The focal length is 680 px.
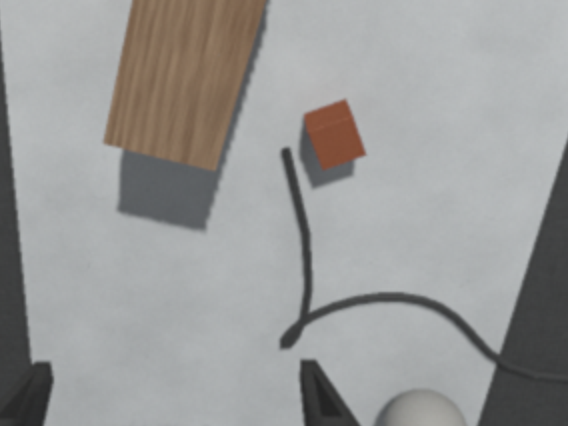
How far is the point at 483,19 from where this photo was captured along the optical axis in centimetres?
37.6

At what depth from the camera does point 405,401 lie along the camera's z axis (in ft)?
1.613

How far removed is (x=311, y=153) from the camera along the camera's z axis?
41.1 centimetres

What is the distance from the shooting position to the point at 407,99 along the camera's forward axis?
1.303ft

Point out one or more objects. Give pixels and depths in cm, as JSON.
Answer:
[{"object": "block", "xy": [197, 1], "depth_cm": 27.7}, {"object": "cube", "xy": [335, 135], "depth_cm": 37.7}]
